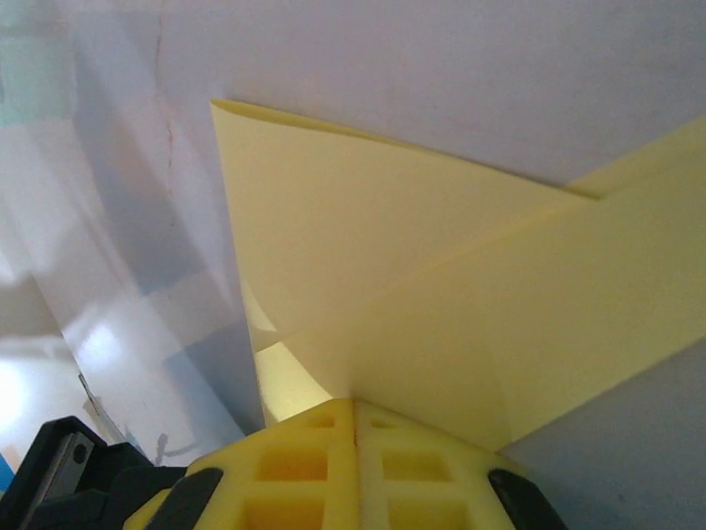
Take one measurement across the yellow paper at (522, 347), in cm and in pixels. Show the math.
True size ~ 2.5 cm
Endpoints: (476, 251), (556, 416)
Size in pixels = sqrt((556 - 476)**2 + (416 - 251)**2) = 183 px
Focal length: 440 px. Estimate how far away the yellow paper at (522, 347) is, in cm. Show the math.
Distance from the camera = focal length * true size / size in pixels = 440 * 2.5 / 183 = 6.0 cm
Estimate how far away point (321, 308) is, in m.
0.090
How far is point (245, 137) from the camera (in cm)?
8.3
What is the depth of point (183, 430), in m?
0.251
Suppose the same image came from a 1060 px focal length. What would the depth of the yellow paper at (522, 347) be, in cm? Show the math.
Distance from the camera = focal length * true size / size in pixels = 1060 * 2.5 / 183 = 14.5 cm
